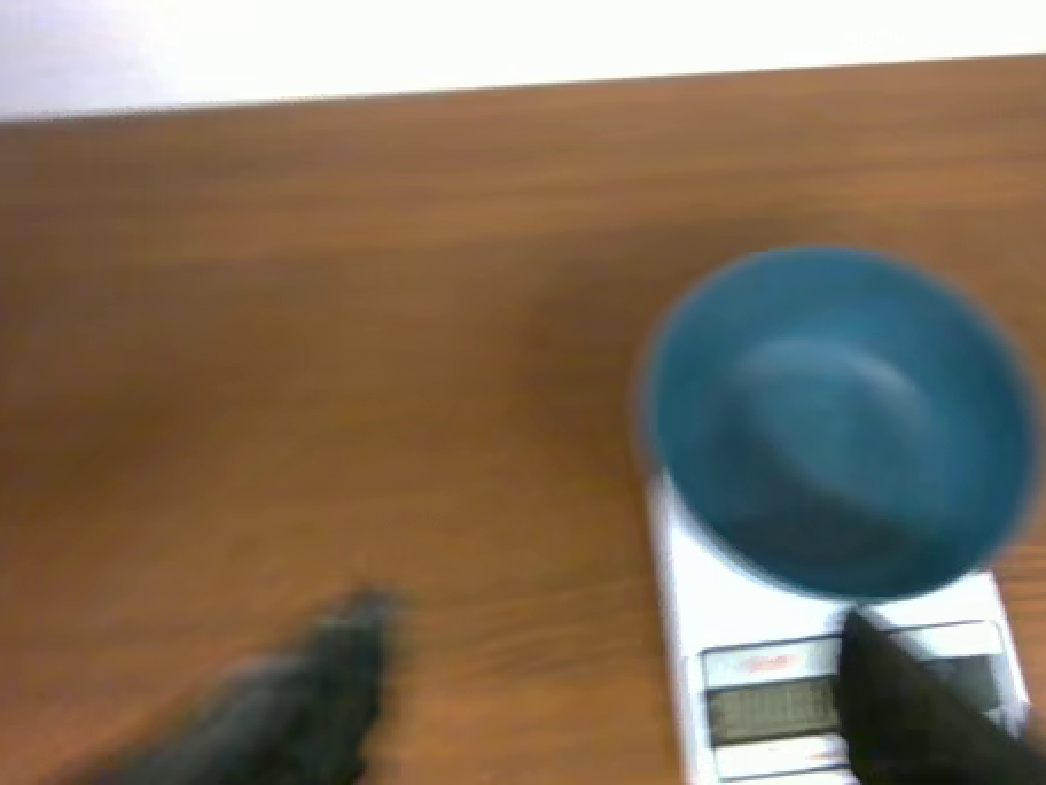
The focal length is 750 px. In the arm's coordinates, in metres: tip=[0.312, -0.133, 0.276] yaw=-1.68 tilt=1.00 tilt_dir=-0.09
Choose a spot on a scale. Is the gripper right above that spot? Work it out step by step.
Scale: pixel (751, 632)
Where the gripper would land: (627, 766)
Offset right in the image: about 0.058 m
Offset up in the image: about 0.056 m
Image right, in the arm's axes = (cos(yaw), sin(yaw)) = (cos(-1.68), sin(-1.68)) = (-0.109, -0.994)
Image up, in the arm's axes = (-sin(yaw), cos(yaw)) = (0.994, -0.109)
Move = offset right * image right + offset up * image up = 0.058 * (-0.109, -0.994) + 0.056 * (0.994, -0.109) = (0.049, -0.064) m
Goal = tip + move = (0.312, -0.133) + (0.049, -0.064) = (0.361, -0.197) m
Length of the move = sqrt(0.049^2 + (-0.064)^2) = 0.081 m
Lined up (within 0.02 m)? 0.081 >= 0.02, so no
